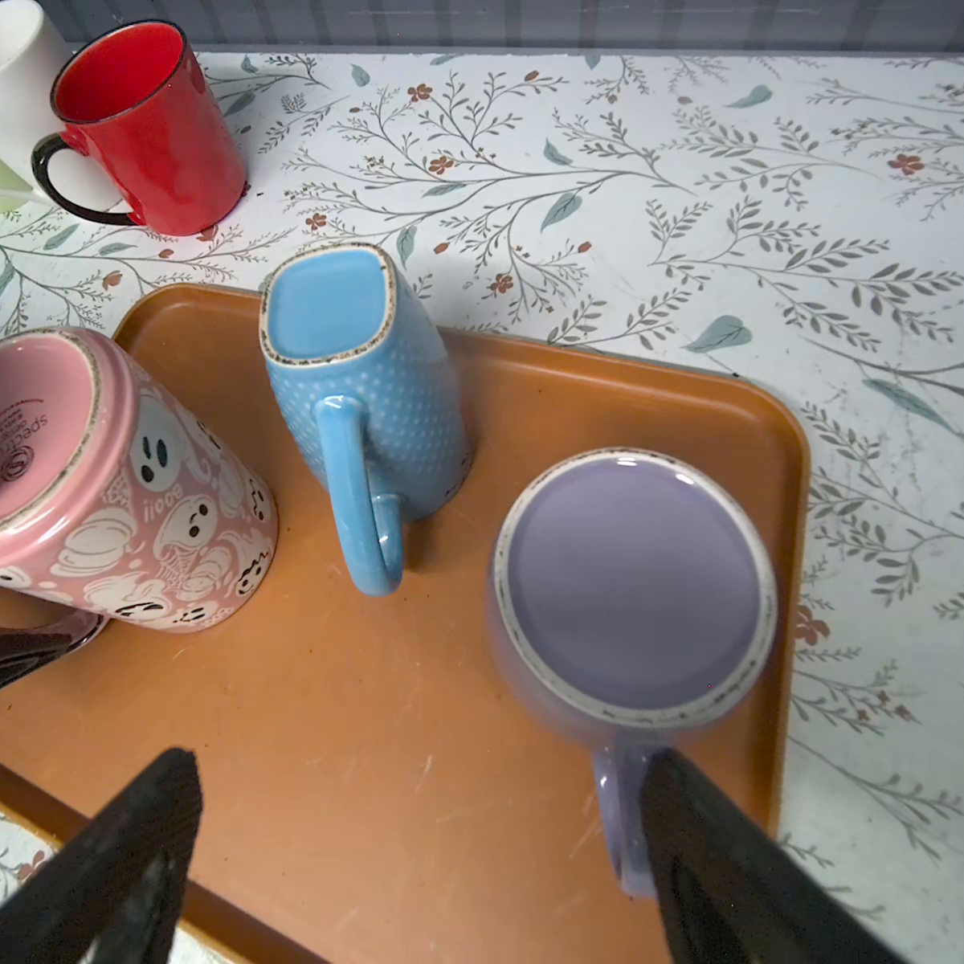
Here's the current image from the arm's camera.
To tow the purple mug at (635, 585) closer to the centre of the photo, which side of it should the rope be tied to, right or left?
left

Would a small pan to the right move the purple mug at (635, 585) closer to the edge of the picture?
no

